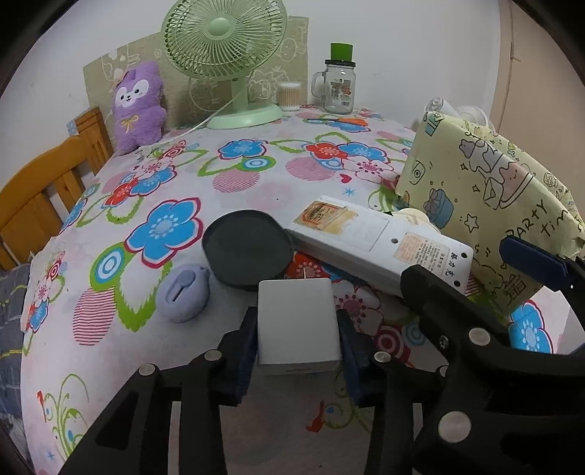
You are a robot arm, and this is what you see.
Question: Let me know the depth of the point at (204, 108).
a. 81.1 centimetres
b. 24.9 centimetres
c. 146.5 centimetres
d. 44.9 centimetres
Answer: d.

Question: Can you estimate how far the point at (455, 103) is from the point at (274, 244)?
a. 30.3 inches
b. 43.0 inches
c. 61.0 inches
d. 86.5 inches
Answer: b.

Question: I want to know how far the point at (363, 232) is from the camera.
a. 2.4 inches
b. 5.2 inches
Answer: b.

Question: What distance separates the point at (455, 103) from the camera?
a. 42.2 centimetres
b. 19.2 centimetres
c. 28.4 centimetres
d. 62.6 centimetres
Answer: d.

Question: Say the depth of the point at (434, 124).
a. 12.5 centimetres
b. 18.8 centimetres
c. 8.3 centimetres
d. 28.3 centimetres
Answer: a.

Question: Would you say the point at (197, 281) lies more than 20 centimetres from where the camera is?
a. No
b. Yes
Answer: a.

